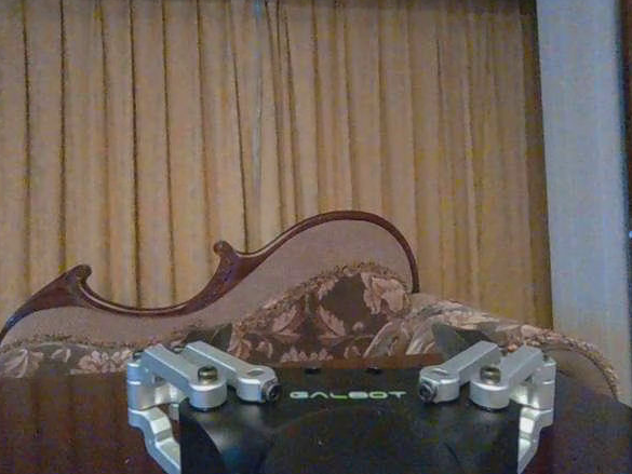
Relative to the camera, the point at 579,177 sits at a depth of 177 cm.
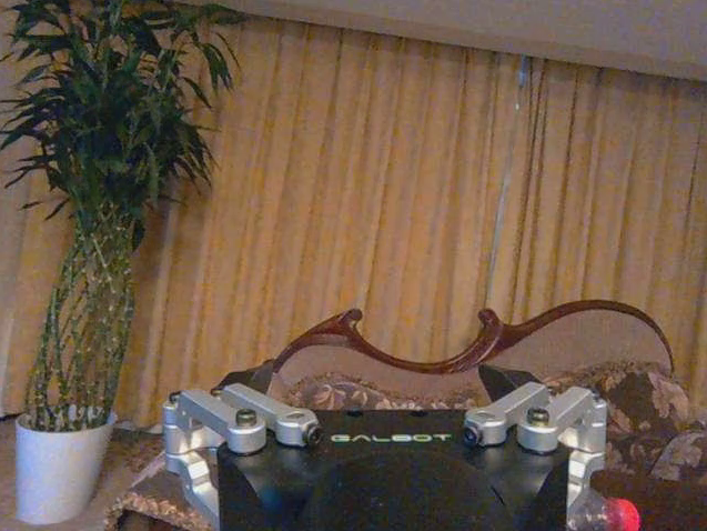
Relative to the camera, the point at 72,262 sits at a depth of 161 cm.
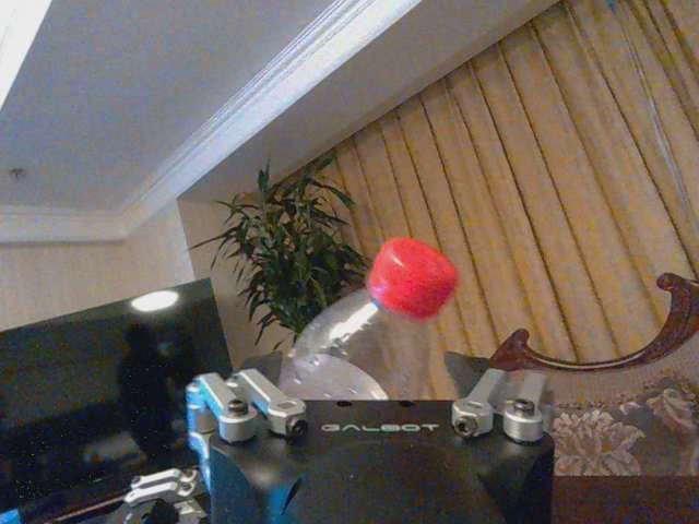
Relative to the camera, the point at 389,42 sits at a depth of 188 cm.
